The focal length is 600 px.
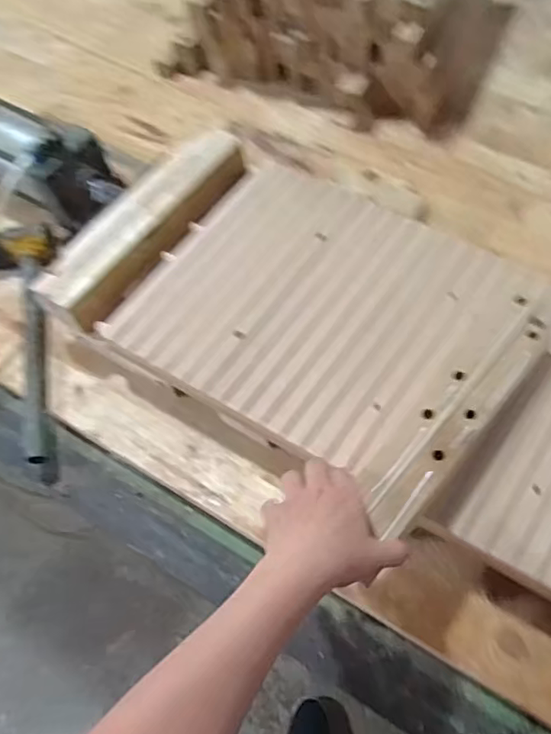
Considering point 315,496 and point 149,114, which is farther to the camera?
point 149,114

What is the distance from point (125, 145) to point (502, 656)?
877mm

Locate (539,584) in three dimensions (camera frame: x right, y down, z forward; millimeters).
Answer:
(230, 189, 478)

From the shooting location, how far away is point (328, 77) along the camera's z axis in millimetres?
937

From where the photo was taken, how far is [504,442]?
554mm

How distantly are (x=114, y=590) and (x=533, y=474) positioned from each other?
3.897 ft

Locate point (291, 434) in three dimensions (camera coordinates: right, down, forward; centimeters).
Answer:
(1.8, 7.0, 59.8)

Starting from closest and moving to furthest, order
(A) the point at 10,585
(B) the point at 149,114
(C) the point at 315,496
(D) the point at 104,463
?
(C) the point at 315,496, (D) the point at 104,463, (B) the point at 149,114, (A) the point at 10,585

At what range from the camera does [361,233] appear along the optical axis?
2.371 feet

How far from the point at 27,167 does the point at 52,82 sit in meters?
0.373

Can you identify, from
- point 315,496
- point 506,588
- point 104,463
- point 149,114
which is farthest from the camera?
point 149,114

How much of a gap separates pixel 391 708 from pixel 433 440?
0.851ft

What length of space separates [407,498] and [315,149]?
1.976ft

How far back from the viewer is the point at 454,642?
1.713 feet

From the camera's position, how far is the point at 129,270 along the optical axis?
2.437ft

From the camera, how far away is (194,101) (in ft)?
3.340

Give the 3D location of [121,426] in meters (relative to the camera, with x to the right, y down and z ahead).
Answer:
(-0.172, 0.074, 0.719)

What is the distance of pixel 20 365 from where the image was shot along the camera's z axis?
2.576ft

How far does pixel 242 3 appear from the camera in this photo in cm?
92.9

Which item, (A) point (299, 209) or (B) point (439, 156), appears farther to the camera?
(B) point (439, 156)

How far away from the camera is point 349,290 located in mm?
688

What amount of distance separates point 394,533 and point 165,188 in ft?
1.684
